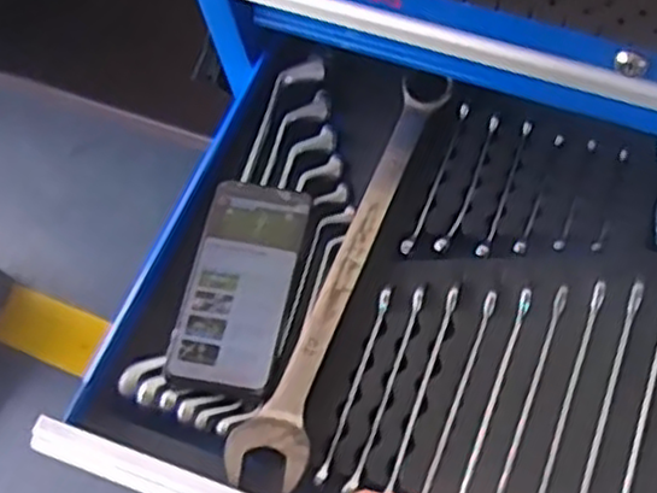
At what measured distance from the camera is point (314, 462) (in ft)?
1.83

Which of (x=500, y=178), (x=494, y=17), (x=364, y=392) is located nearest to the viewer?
(x=494, y=17)

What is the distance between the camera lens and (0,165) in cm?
171.8

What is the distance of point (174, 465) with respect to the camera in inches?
22.77

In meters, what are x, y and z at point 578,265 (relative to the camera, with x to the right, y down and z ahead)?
(0.188, 0.015, 0.594)

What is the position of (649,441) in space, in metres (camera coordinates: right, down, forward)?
(0.219, 0.133, 0.534)

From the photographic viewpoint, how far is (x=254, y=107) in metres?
0.68

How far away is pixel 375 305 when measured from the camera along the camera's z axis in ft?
1.96

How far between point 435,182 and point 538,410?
196 mm

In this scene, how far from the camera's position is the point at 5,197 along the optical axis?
1697 millimetres

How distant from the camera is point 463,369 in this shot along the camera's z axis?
57.4 cm

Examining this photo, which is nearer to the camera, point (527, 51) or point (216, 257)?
point (527, 51)

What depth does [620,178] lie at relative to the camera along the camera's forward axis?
62.2 centimetres

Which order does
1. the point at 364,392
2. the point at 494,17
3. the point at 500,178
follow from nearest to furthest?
1. the point at 494,17
2. the point at 364,392
3. the point at 500,178

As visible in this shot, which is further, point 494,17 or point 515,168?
point 515,168

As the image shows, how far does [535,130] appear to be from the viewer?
0.65 meters

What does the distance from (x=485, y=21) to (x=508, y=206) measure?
15.9 cm

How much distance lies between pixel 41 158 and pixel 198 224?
1.17 m

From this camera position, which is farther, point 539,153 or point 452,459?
point 539,153

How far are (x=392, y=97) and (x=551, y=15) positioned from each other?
0.19 meters

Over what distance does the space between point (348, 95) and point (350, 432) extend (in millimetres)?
282

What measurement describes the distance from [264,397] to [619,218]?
299 mm

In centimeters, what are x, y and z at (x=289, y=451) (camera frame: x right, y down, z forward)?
(-2.5, 13.9, 55.3)
